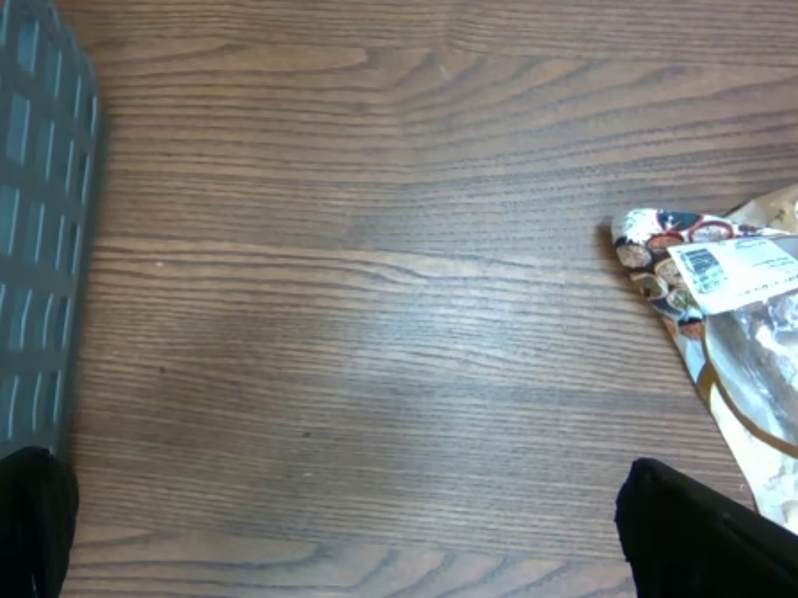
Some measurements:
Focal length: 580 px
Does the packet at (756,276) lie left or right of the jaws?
Right.

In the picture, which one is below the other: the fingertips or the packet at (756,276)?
The fingertips.

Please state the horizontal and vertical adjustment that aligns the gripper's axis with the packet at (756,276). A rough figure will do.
23 cm to the right / 6 cm down.

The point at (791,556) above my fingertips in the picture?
No.

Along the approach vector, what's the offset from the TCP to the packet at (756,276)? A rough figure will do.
21 cm.

